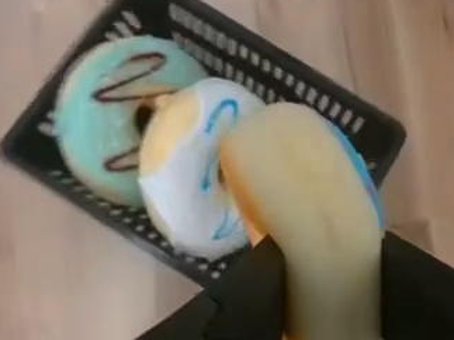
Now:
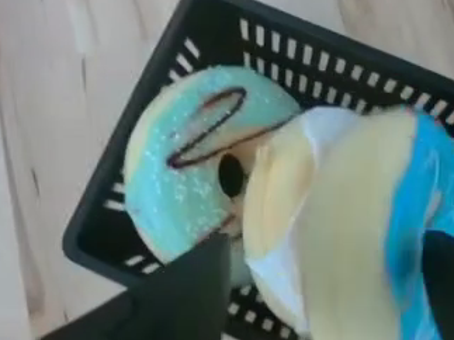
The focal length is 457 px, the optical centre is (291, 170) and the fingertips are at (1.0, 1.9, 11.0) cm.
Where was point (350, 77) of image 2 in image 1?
[251, 63]
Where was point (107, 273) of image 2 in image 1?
[33, 171]
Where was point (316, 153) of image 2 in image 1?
[202, 110]
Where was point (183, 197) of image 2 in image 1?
[101, 123]
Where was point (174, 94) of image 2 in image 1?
[109, 48]
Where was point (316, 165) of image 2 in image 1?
[200, 118]
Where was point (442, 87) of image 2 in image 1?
[313, 79]
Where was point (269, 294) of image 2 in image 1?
[150, 206]
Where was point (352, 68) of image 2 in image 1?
[251, 55]
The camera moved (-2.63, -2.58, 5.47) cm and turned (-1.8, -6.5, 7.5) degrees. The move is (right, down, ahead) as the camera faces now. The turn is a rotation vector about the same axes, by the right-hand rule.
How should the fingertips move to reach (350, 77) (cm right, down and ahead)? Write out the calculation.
In image 1: (251, 63)
Lens distortion: small
With the camera's turn undone = (251, 63) rotated by (1.8, 6.5, -7.5) degrees = (288, 51)
Disparity in x = 288 - 350 = -62 px
Pixels from centre = 288 - 291 = -3 px
Depth = (focal length * move right - pixels from centre * move ahead) / disparity = (457 * (-2.63) - (-3) * 5.47) / (-62) = (-1201.91 - (-16.41)) / (-62) = -1185.5 / (-62) = 19.1 cm
Right of the camera = (x - centre x) * depth / focal length = (350 - 291) * 19.1 / 457 = 2.5 cm
Down from the camera = (y - centre y) * depth / focal length = (77 - 170) * 19.1 / 457 = -3.9 cm
From the fingertips = (right, down, depth) - fingertips = (2.5, -3.9, 19.1) - (1.0, 1.9, 11.0) = (1.5, -5.8, 8.1) cm
Would closing now pinch that exact spot? no
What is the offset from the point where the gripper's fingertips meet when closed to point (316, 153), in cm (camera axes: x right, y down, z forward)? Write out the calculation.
In image 1: (202, 110)
Lens distortion: small
With the camera's turn undone = (202, 110) rotated by (1.8, 6.5, -7.5) degrees = (247, 105)
Disparity in x = 247 - 316 = -69 px
Pixels from centre = 247 - 291 = -44 px
Depth = (focal length * move right - pixels from centre * move ahead) / disparity = (457 * (-2.63) - (-44) * 5.47) / (-69) = (-1201.91 - (-240.68)) / (-69) = -961.23 / (-69) = 13.9 cm
Right of the camera = (x - centre x) * depth / focal length = (316 - 291) * 13.9 / 457 = 0.8 cm
Down from the camera = (y - centre y) * depth / focal length = (153 - 170) * 13.9 / 457 = -0.5 cm
From the fingertips = (right, down, depth) - fingertips = (0.8, -0.5, 13.9) - (1.0, 1.9, 11.0) = (-0.2, -2.4, 2.9) cm
Would closing now pinch that exact spot? no
